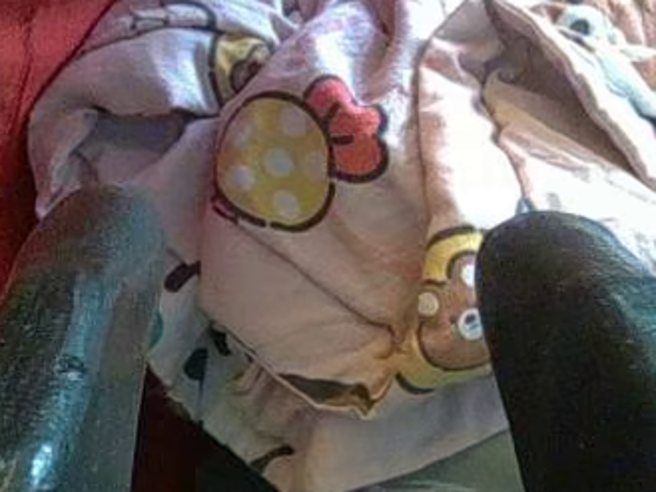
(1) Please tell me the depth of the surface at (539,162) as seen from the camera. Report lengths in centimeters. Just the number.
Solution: 39.3
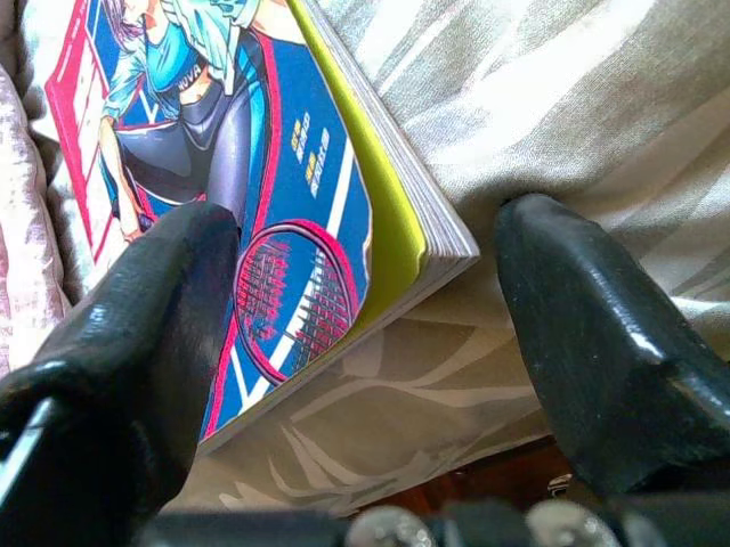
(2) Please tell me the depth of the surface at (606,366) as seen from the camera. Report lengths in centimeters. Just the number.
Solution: 6.0
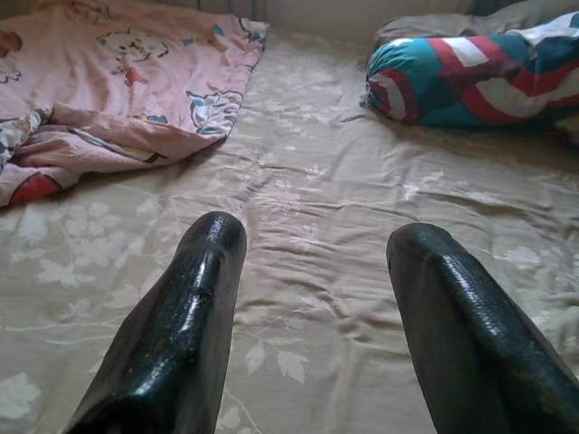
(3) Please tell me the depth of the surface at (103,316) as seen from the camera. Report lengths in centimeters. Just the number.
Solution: 41.9
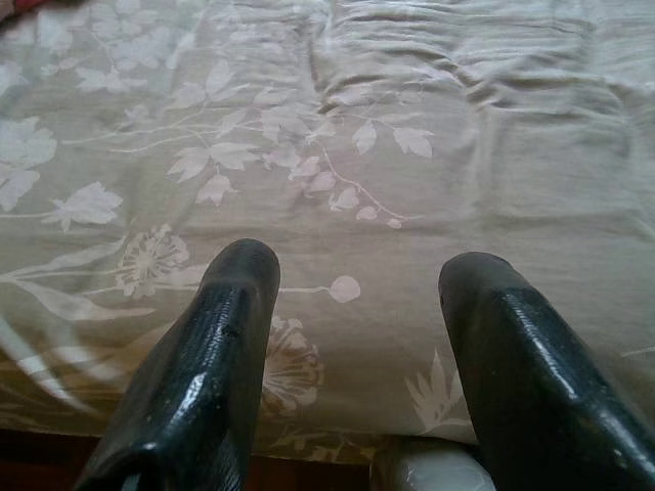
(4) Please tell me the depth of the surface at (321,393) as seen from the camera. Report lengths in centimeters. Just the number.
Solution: 28.4
